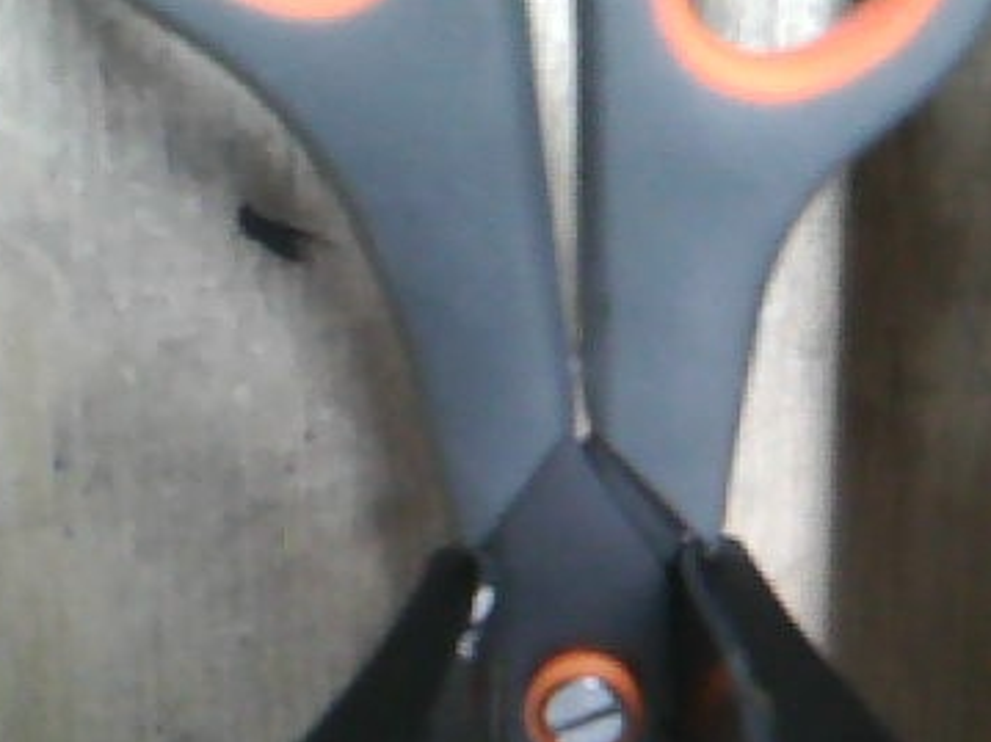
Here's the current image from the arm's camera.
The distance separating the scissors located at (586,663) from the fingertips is 0.007 m.
